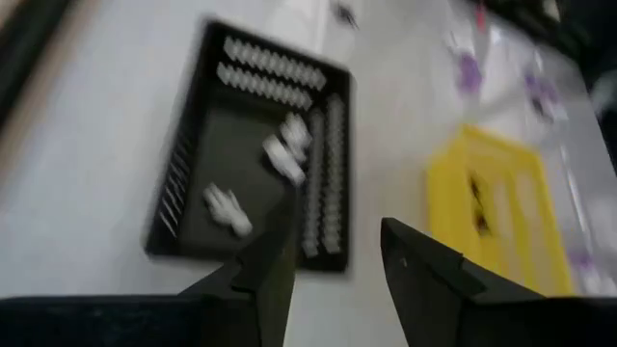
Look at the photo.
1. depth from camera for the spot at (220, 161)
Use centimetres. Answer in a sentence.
That's 22.4 centimetres.
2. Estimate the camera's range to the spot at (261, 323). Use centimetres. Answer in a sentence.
It's about 6.1 centimetres away.
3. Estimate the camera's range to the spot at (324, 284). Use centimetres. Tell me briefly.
23.0 centimetres, roughly.
